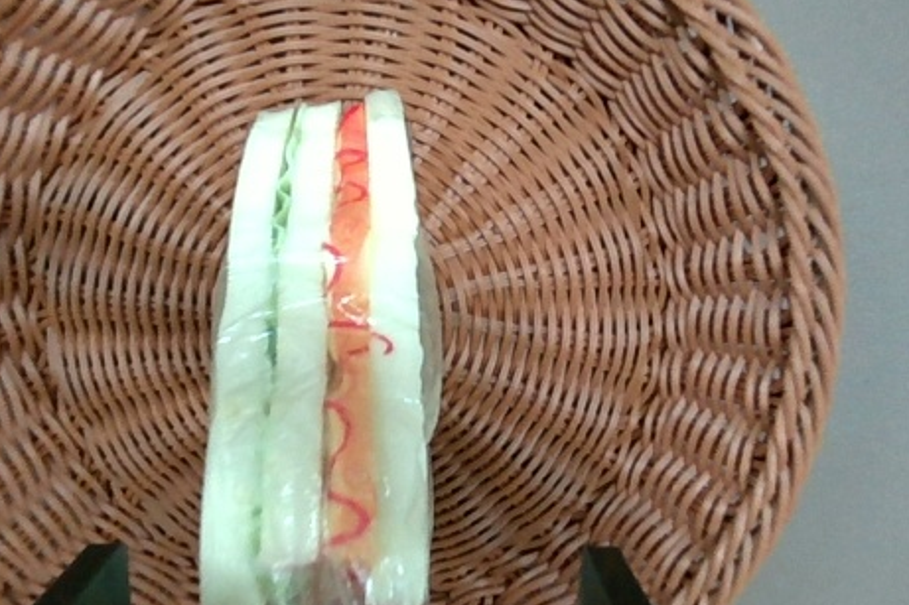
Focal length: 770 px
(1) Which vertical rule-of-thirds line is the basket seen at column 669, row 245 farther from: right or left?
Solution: Left.
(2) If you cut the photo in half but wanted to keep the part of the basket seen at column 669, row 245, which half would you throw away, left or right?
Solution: Left.
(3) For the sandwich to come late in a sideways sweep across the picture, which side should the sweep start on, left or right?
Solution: Right.
